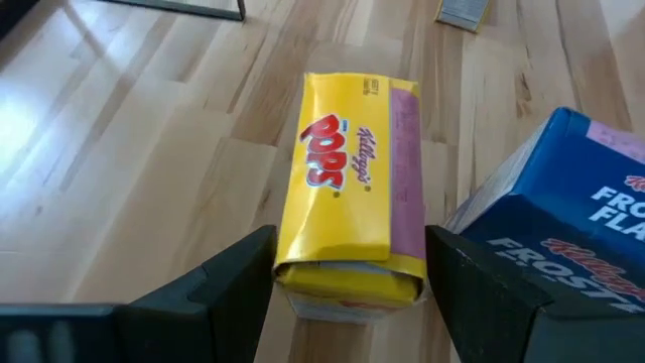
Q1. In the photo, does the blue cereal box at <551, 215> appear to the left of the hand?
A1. no

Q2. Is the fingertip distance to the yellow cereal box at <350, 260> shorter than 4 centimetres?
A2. yes

